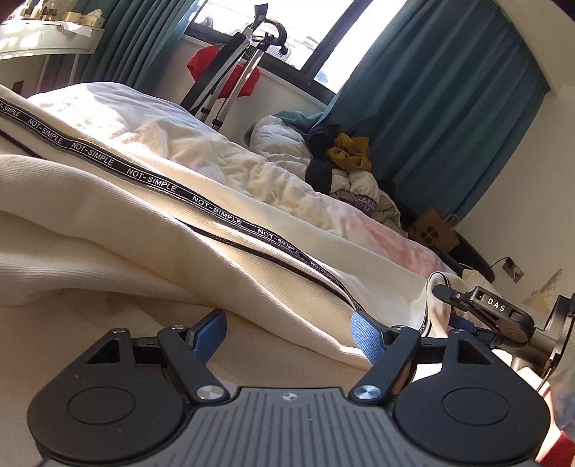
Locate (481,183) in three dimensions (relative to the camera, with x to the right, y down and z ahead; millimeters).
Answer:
(1472, -528, 1657)

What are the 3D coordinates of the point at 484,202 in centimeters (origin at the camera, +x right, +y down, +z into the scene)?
(149.1, -37.5, 165.7)

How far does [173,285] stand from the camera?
127 mm

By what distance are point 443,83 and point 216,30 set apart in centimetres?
140.5

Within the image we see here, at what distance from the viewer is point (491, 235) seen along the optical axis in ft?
5.002

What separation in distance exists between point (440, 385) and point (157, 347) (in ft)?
0.305

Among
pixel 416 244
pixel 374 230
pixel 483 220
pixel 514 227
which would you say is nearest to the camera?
pixel 374 230

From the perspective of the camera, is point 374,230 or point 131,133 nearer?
point 131,133

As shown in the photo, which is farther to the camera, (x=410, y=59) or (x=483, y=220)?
(x=483, y=220)

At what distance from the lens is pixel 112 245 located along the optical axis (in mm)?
111

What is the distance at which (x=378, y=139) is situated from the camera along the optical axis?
1.454 metres

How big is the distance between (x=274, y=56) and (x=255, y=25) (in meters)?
0.425

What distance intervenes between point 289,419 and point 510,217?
6.798ft

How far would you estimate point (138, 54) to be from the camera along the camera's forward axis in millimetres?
990

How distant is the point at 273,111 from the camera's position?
1381 mm

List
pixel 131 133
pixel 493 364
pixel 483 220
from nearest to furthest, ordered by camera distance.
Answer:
pixel 493 364 → pixel 131 133 → pixel 483 220

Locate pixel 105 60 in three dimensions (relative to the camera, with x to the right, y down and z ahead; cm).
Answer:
(-106.9, -109.2, 94.7)

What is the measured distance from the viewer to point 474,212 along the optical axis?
5.642 feet

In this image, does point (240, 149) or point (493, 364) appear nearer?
point (493, 364)

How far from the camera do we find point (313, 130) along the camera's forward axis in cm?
118.6

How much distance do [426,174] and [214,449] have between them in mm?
1914

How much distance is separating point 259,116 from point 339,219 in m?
1.156

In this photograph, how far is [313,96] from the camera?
1.398 metres
